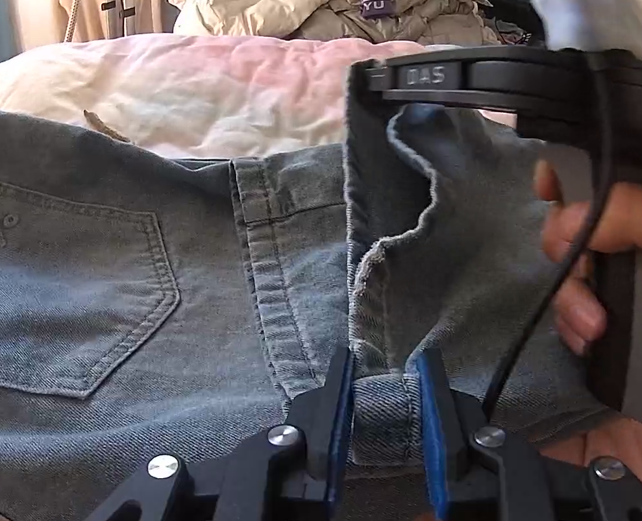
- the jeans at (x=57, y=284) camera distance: 17.8 cm
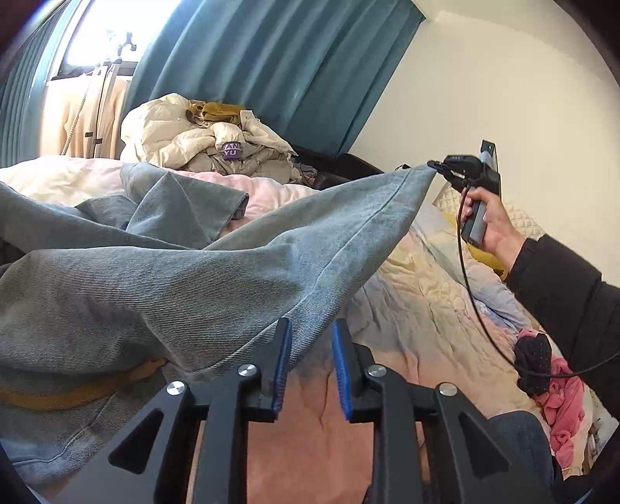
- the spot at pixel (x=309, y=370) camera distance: 26.5 cm
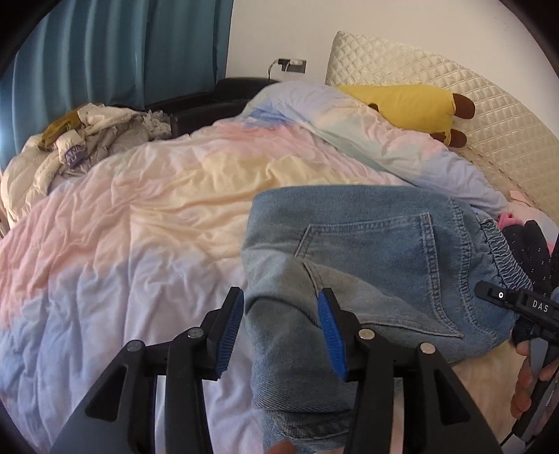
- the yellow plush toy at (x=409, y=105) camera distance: 46.1 cm
